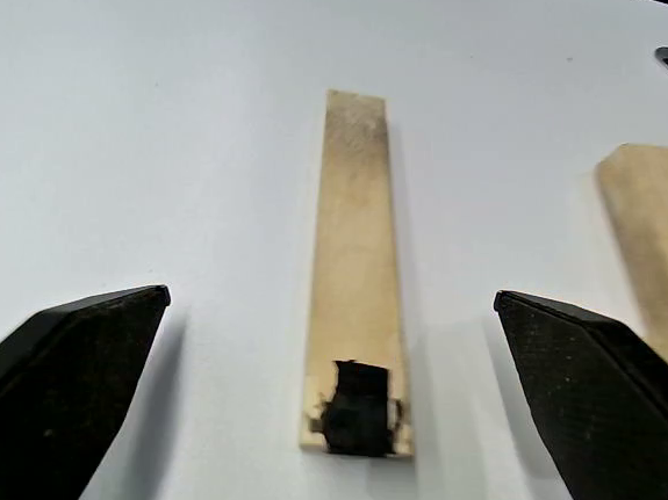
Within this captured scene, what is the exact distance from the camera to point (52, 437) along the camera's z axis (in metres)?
0.059

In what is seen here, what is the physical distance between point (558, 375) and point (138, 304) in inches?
3.59

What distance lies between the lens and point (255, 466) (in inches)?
3.50

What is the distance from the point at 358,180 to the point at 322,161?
0.056 ft

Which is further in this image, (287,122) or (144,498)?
(287,122)

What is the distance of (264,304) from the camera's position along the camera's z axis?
0.115 meters

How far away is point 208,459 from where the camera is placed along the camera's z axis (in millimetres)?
89

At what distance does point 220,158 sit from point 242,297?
0.065 meters

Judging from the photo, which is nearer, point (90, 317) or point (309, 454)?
point (90, 317)

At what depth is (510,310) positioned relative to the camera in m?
0.088

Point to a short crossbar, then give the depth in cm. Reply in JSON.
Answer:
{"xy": [359, 255], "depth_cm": 11.4}

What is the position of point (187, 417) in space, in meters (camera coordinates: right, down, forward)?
(-0.040, 0.046, 0.095)

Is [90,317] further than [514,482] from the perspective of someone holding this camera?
No

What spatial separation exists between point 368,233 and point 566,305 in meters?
0.061

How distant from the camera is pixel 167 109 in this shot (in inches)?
6.37

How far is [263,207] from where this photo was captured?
0.137m

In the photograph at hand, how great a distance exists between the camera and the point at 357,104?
0.159 m

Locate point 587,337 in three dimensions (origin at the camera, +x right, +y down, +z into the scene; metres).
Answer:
(0.047, 0.016, 0.063)
